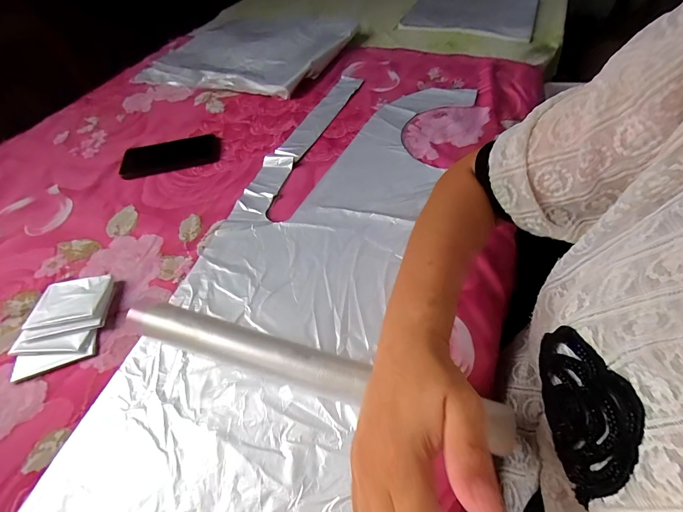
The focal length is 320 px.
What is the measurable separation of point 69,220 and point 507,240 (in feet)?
2.051

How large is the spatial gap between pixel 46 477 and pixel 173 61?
0.831 meters

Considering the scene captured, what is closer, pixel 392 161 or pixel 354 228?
pixel 354 228

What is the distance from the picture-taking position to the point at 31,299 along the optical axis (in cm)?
40.3

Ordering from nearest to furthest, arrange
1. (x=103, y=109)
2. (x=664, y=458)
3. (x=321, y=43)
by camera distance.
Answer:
(x=664, y=458) < (x=103, y=109) < (x=321, y=43)

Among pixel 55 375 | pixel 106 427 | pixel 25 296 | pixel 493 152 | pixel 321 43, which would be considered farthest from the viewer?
pixel 321 43

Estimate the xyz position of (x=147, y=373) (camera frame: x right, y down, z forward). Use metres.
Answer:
(-0.202, 0.122, 0.337)

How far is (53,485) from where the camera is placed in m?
0.284

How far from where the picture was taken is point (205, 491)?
0.273m

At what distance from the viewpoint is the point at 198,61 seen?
29.43 inches

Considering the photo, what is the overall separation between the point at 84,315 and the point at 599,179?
0.512 m

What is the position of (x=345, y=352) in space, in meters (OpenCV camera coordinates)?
(0.004, 0.101, 0.337)

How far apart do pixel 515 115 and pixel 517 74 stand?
129mm

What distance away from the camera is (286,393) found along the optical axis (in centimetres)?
31.5

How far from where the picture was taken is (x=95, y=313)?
37.2 centimetres

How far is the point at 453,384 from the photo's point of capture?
171mm

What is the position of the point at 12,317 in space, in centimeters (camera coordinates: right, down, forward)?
(-39.9, 7.4, 39.2)

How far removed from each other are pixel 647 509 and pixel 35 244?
2.213 ft

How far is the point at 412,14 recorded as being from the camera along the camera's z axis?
0.781 metres

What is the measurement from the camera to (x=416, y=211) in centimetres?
44.3

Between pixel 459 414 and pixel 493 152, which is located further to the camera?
pixel 493 152

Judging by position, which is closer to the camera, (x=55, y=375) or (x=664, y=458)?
(x=664, y=458)

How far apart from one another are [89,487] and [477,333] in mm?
384
